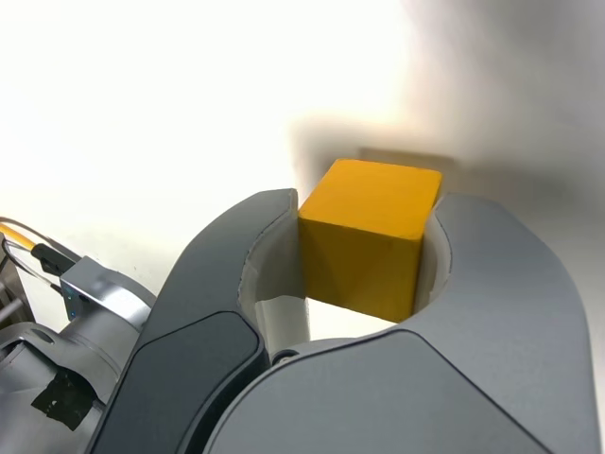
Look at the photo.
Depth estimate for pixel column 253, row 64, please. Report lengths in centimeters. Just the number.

15.6

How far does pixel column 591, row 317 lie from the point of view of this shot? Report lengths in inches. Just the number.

6.5

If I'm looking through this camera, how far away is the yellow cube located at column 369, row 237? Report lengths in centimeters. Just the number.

10.2

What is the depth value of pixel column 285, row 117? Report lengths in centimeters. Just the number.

16.6

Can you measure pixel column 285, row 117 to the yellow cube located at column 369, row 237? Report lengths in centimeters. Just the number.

8.7

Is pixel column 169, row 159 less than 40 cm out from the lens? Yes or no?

yes

